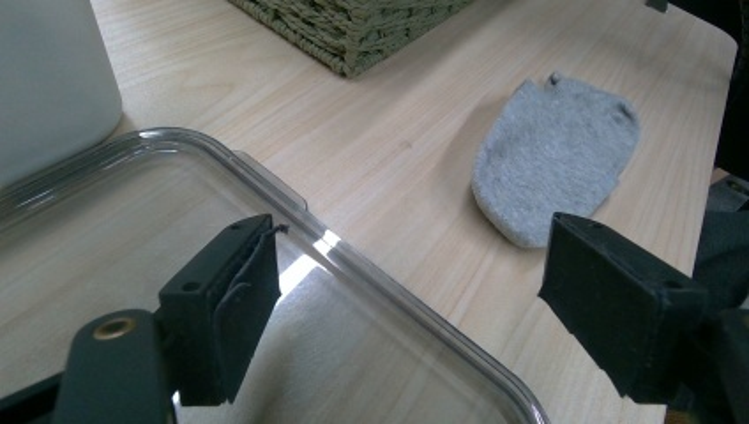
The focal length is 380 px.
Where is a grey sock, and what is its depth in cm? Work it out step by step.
Location: (557, 145)
Edges: (495, 125), (606, 194)
Span in the image = sqrt((606 - 495)**2 + (194 - 125)**2) = 131 px
Actual span ~ 7.1 cm
Depth = focal length * actual span / span in the image = 380 * 7.1 / 131 = 20.6 cm
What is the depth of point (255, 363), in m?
0.124
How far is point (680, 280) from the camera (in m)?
0.067
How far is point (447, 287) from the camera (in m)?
0.156
